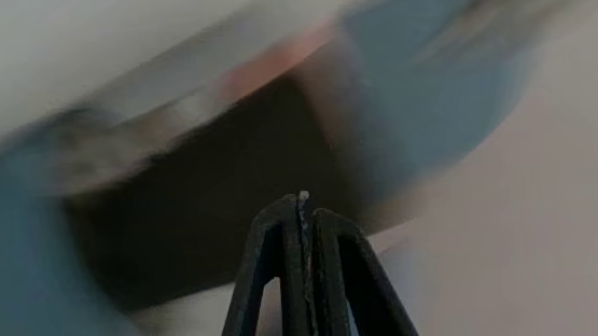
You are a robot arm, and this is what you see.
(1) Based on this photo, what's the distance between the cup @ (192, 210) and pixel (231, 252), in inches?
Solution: 0.9
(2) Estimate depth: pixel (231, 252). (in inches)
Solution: 10.6
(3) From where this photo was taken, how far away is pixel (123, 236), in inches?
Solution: 10.9
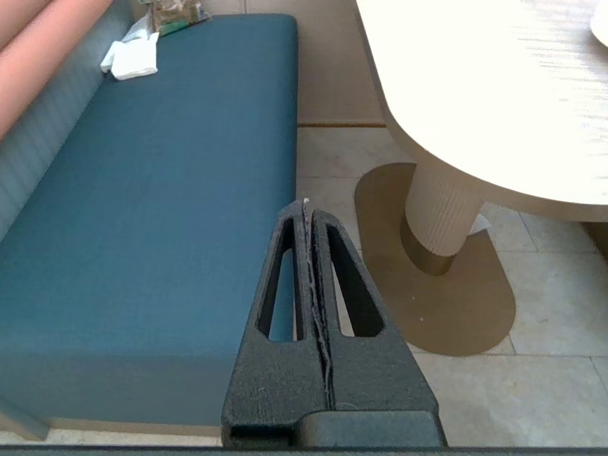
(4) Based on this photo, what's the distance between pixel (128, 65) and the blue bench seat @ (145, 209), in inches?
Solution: 21.5
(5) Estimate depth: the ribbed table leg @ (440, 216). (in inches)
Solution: 40.6
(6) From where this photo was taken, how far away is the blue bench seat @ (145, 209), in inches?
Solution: 26.8
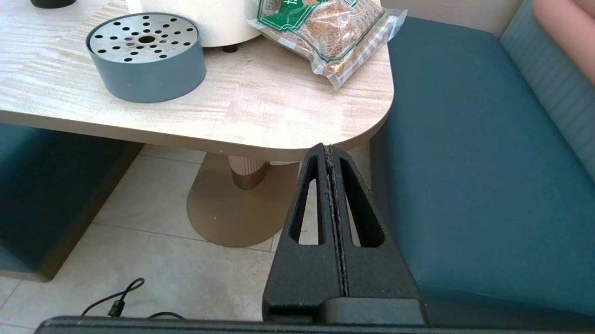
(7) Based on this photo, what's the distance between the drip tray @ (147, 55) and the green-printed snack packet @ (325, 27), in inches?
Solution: 8.1
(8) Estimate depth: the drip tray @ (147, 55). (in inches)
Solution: 12.3
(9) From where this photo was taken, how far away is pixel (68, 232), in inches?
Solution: 33.9
